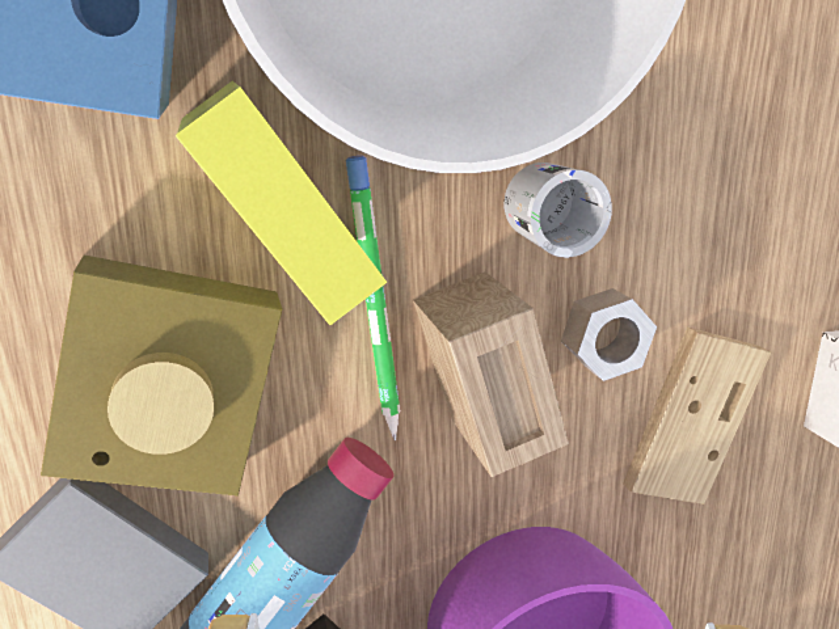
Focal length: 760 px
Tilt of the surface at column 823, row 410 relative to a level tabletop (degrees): 90°
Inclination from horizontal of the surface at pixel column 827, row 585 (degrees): 0°
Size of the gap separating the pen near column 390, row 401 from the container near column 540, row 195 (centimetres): 6 centimeters
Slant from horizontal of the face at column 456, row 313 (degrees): 90°
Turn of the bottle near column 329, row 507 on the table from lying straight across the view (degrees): 51°
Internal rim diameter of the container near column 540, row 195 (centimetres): 3 centimeters
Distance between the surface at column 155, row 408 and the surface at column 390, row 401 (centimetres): 11 centimeters
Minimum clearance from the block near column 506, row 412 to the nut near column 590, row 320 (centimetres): 3 centimeters
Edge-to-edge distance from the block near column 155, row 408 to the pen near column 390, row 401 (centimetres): 4 centimeters
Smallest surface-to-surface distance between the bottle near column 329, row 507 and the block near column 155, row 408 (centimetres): 2 centimeters
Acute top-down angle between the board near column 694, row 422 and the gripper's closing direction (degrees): 73°
